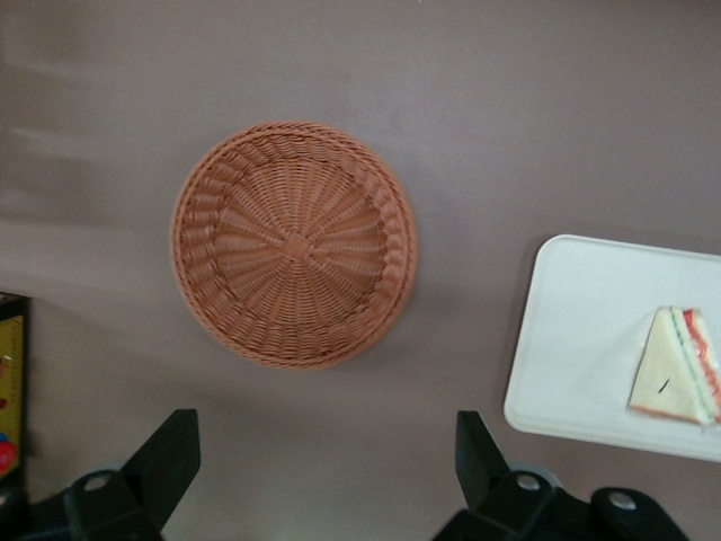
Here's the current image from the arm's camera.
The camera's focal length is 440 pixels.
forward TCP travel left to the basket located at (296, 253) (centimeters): 39.6
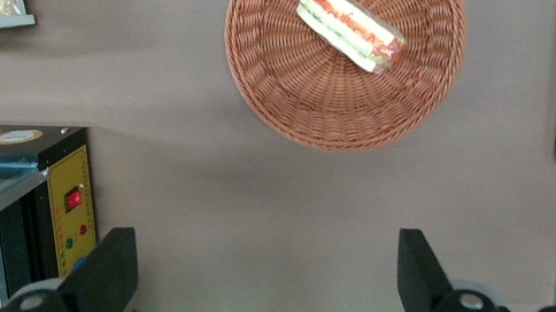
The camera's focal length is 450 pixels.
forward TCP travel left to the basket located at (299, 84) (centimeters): 44.2
